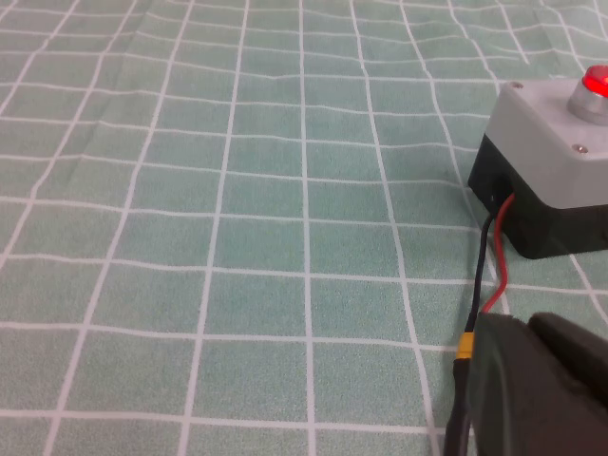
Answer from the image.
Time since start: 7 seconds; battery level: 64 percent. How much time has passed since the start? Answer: 7 seconds have passed since the start.
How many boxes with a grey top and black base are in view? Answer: Just one
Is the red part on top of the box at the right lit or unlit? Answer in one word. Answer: Lit
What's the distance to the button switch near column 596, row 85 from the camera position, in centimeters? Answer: 27.9
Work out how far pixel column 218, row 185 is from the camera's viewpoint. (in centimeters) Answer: 33.5
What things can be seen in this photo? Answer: a box with a red button, wires, a checked cloth, gripper fingers
